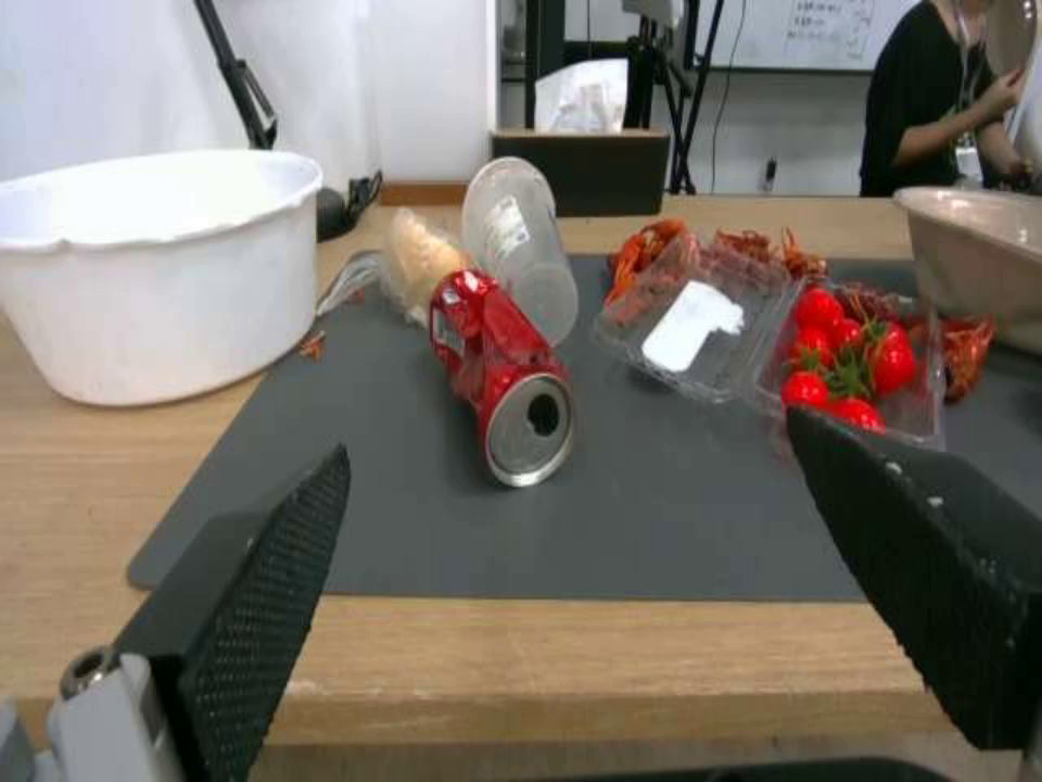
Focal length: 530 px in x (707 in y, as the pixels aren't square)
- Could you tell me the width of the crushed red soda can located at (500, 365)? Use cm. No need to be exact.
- around 6 cm
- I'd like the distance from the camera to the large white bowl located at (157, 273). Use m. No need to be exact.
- around 0.31 m
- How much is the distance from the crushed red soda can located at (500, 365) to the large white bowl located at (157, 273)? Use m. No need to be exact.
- around 0.21 m
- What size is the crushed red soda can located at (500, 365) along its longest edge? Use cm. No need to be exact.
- around 13 cm
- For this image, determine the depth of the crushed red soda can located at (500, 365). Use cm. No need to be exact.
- around 28 cm
